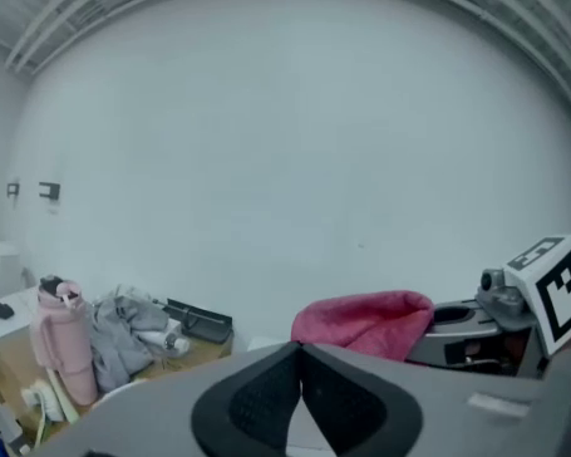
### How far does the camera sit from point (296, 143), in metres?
Depth: 0.645 m.

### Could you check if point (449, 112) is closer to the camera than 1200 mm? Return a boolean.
True

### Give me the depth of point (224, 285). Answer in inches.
It's about 25.9 in away.

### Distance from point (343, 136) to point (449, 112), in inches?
Roughly 20.5 in in a straight line.

